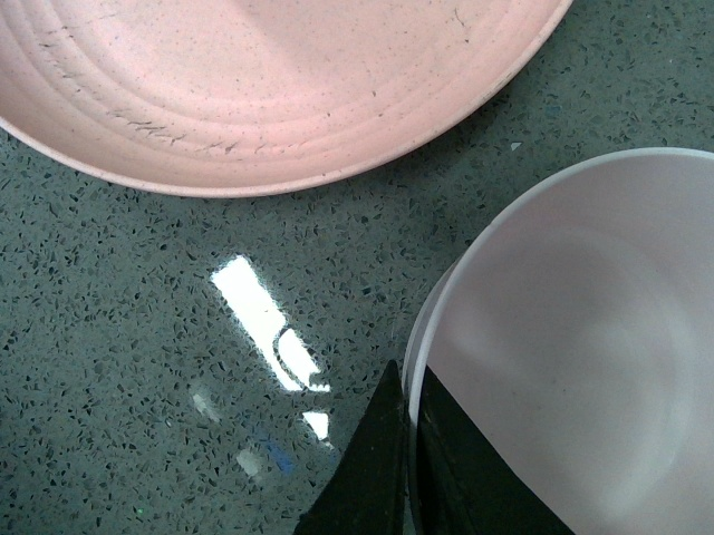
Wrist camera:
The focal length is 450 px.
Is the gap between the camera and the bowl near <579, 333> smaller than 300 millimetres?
yep
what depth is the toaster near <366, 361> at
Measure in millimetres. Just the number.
toaster not found
